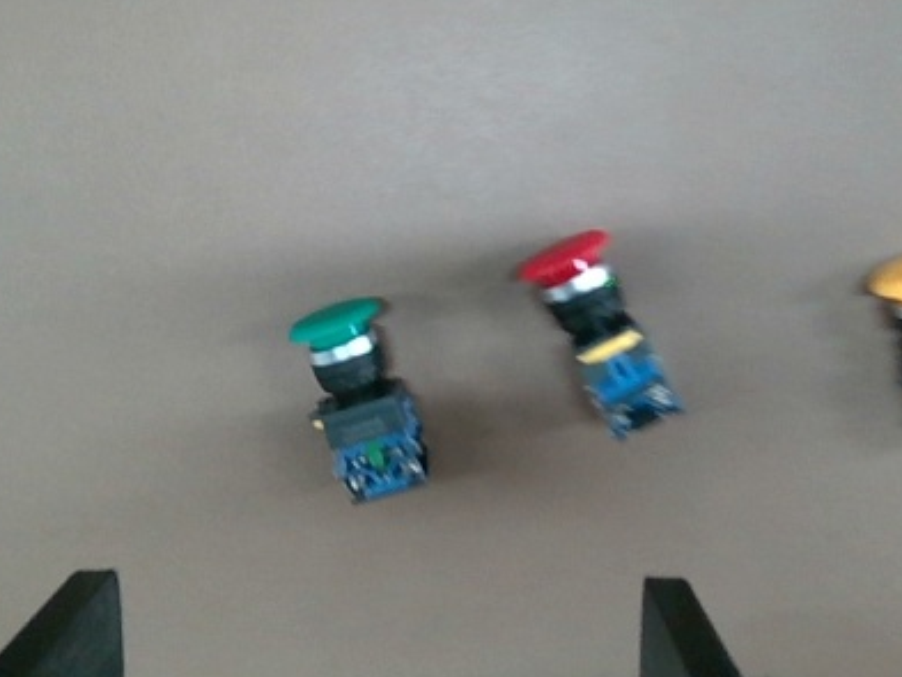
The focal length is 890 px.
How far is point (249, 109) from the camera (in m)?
0.372
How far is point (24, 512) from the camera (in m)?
0.400
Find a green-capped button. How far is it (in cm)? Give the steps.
Position in the image: (329, 329)
Edge pixels: (296, 341), (381, 307)
Size in pixels = √((381 - 296)² + (341 - 307)²) = 92 px
Physical size ≈ 3.7 cm
Depth = focal length · physical size / size in pixels = 890 · 3.7 / 92 = 35.8 cm
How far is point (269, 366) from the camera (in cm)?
38.6
